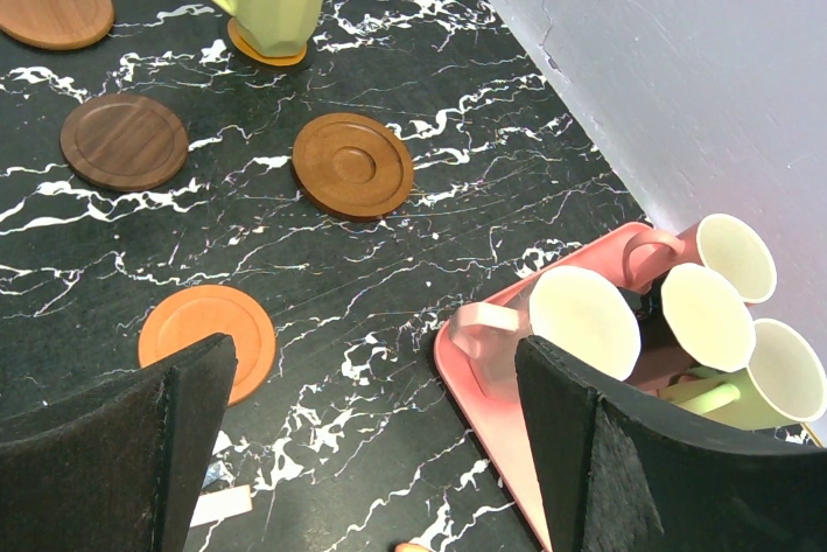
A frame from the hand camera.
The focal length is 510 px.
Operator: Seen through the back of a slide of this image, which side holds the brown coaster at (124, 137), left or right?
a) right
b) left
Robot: a) right
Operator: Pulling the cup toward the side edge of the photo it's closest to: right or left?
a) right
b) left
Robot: a) right
